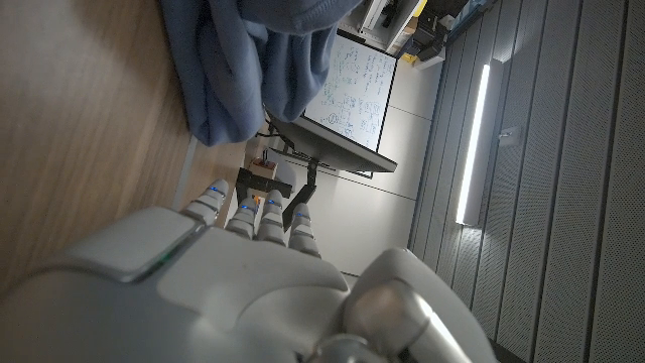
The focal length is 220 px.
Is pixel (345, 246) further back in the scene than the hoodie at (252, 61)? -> yes
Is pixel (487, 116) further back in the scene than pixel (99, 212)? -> yes
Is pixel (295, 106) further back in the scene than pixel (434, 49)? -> no
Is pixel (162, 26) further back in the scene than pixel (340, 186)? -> no
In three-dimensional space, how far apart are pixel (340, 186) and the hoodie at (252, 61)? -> 215.8 cm
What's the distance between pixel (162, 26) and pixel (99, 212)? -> 12.7 cm
